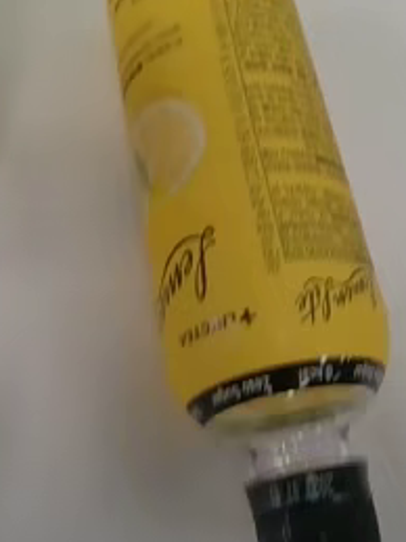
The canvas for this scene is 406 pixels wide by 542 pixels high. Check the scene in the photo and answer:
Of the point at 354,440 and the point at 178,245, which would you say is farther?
the point at 354,440

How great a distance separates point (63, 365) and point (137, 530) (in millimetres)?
53

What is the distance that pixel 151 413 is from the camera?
0.253m

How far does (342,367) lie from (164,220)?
0.063 meters

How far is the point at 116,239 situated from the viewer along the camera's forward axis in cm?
27.5

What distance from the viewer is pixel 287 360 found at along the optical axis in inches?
7.98

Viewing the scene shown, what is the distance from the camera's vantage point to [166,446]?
0.819 feet

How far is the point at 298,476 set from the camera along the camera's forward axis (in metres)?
0.205

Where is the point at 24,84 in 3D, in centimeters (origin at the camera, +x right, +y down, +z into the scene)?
(-6.5, -6.8, 29.5)

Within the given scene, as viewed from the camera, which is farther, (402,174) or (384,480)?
(402,174)

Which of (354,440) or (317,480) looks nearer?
(317,480)

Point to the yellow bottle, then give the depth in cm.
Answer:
(250,181), 21.8 cm

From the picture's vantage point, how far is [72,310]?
262mm

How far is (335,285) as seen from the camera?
8.27 inches

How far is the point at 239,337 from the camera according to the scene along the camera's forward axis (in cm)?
20.5

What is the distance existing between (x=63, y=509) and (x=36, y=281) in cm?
7.0

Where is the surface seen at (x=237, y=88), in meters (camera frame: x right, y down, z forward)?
(0.010, -0.052, 0.230)

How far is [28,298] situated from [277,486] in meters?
0.102
